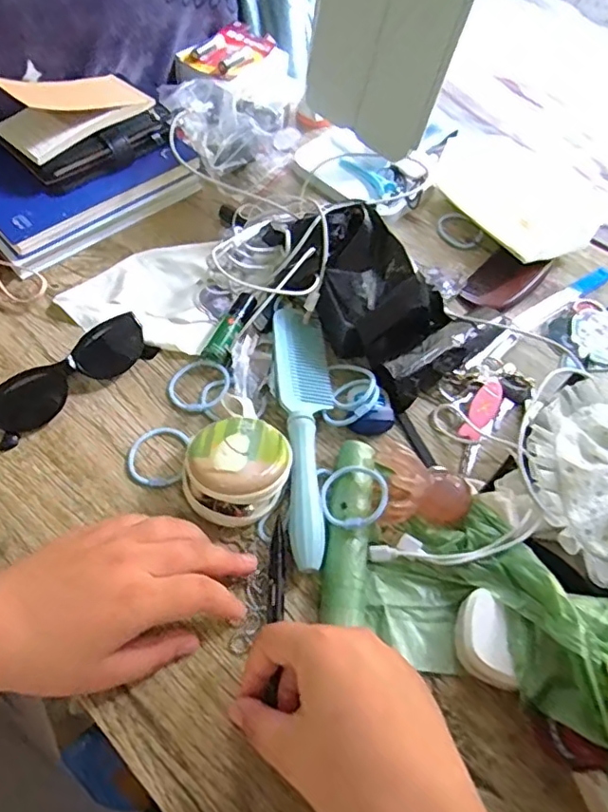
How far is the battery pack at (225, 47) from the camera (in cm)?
70.9
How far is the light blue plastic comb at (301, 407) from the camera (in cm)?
43.5
